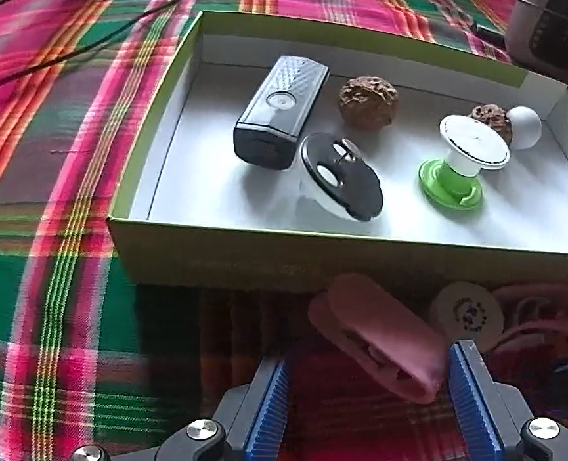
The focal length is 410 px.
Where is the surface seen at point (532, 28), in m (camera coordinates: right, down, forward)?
(0.197, -0.175, 0.260)

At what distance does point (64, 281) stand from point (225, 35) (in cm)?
15.1

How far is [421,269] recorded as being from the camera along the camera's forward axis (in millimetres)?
126

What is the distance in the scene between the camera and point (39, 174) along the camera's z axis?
0.542 feet

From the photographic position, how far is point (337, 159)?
5.87 inches

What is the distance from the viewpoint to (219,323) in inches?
5.28

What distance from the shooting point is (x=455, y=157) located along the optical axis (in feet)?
0.527

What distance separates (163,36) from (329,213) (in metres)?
0.178

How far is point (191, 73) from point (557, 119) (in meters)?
0.235

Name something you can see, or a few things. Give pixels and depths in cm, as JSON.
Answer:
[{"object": "green-and-white spool", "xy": [463, 163], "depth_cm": 15.9}, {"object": "pink case", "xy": [378, 337], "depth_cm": 11.3}, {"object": "black round disc", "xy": [342, 176], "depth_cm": 14.7}, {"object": "plaid-covered counter", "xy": [43, 393], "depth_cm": 11.2}]

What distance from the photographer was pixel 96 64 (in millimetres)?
219

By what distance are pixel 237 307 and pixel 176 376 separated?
0.106ft

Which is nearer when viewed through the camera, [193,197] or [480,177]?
[193,197]

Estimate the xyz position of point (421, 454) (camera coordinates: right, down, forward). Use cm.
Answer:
(4.1, 7.2, 11.1)

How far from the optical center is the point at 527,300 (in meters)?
0.134

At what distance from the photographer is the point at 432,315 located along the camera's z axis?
0.125m

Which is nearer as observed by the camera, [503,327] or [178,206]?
[503,327]

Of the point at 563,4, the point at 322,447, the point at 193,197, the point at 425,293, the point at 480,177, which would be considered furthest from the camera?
the point at 563,4
